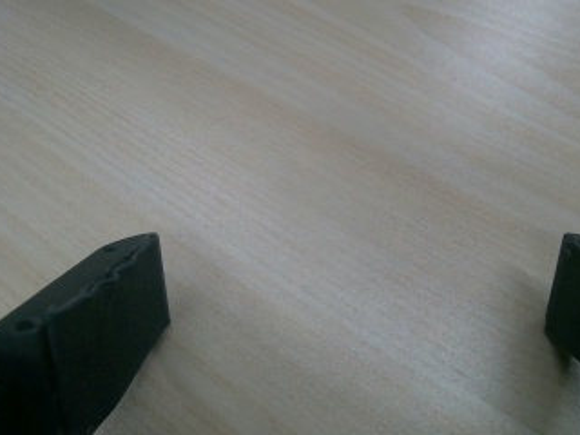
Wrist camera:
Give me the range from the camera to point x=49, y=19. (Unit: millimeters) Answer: 161 millimeters or so.
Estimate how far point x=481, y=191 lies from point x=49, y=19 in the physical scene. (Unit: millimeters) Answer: It comes to 174 millimeters.
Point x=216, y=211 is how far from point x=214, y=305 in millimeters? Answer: Looks like 28 millimeters.
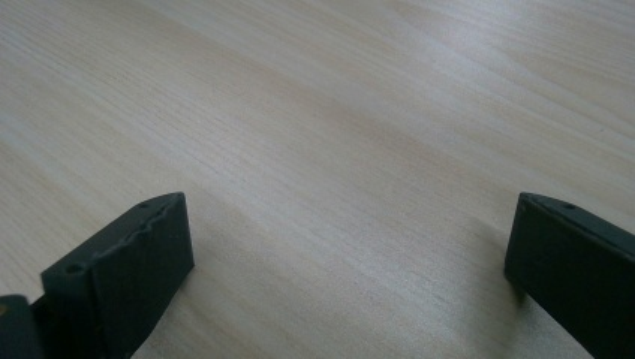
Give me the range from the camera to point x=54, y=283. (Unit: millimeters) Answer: 51 millimeters or so.
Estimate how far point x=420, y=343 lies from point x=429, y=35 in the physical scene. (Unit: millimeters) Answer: It comes to 128 millimeters.
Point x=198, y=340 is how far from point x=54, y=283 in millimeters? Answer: Looks like 52 millimeters.
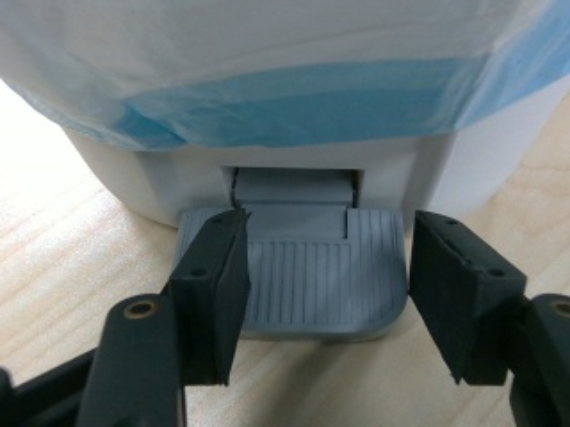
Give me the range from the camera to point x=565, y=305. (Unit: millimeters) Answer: 62 millimeters or so.
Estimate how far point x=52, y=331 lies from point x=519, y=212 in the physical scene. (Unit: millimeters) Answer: It comes to 160 millimeters.
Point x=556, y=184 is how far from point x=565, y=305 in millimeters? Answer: Looks like 105 millimeters.
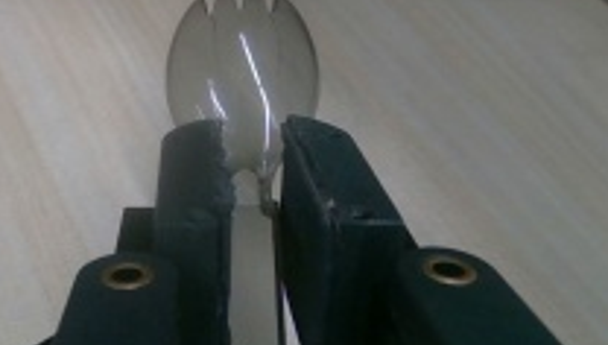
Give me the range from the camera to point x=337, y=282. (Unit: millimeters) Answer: 79 millimeters or so.
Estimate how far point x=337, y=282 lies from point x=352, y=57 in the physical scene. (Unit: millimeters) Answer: It comes to 103 millimeters.
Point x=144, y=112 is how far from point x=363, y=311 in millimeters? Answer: Looks like 94 millimeters.
